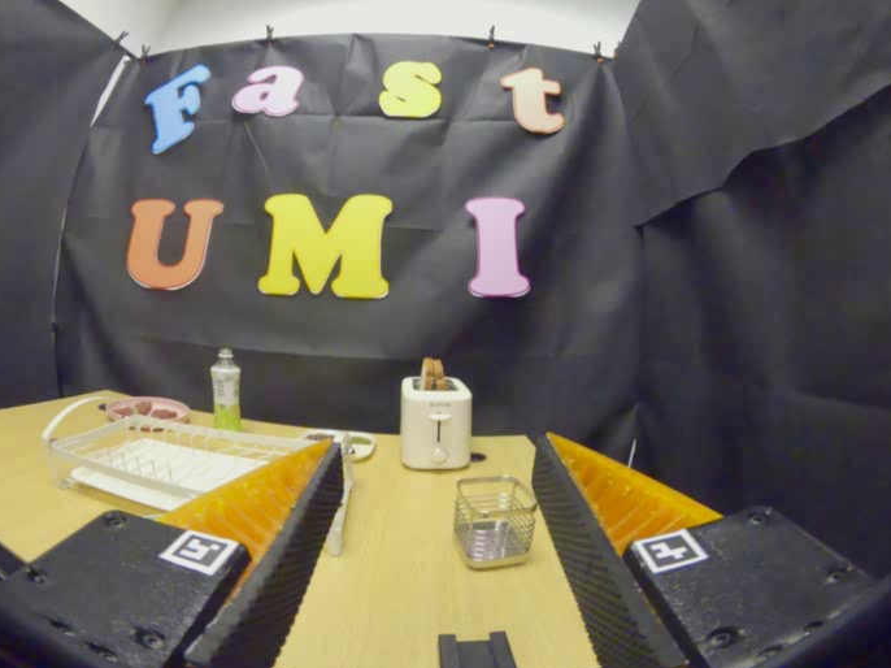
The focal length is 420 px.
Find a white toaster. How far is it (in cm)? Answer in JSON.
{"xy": [435, 424], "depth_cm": 68.1}
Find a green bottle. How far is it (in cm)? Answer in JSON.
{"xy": [226, 390], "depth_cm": 74.2}
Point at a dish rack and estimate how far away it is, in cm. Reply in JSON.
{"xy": [159, 456], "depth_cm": 49.7}
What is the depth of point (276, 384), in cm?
99.5
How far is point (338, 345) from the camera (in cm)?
103.9
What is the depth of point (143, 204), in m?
1.007
